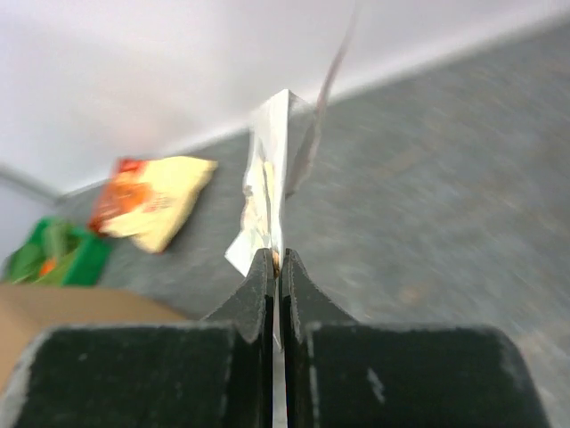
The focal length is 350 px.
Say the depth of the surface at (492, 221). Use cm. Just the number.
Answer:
38.0
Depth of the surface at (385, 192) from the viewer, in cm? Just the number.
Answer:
46.0
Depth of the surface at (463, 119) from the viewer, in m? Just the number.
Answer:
0.451
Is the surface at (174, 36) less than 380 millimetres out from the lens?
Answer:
No.
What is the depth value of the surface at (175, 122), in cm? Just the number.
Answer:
68.5
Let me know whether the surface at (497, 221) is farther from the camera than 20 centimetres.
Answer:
Yes.
